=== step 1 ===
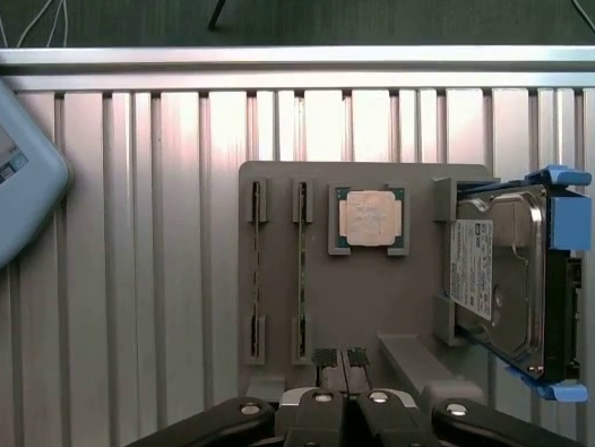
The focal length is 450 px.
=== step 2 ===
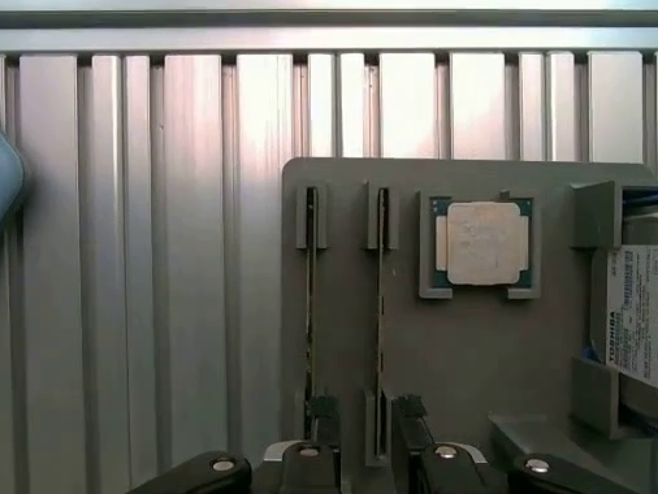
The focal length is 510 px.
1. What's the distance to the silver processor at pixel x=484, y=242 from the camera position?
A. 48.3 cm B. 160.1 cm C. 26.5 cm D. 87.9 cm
C
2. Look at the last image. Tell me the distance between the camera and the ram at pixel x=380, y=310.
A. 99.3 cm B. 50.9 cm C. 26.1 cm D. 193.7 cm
C
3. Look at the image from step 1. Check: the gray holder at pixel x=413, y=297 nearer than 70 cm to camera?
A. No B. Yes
B
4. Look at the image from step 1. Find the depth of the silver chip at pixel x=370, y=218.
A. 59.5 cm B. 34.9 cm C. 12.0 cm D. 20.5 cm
B
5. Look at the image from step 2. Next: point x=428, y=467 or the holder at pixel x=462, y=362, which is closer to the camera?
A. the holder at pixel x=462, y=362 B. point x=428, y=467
B
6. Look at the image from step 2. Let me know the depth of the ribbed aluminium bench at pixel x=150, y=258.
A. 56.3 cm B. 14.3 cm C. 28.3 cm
C
